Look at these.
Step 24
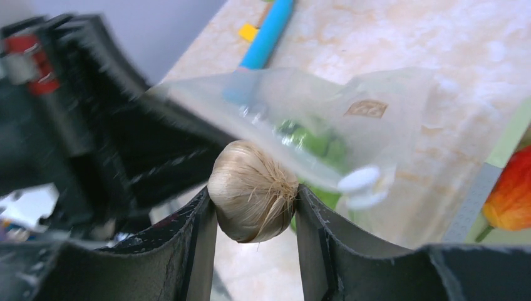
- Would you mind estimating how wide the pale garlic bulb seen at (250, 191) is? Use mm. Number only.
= 44
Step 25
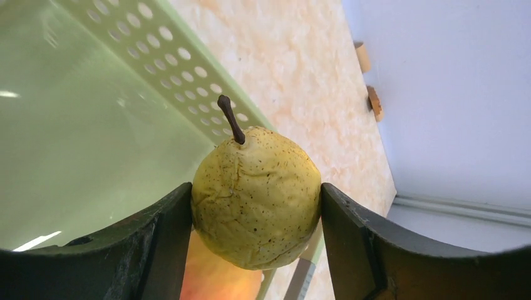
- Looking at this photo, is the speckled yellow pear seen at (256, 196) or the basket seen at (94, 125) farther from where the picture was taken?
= basket
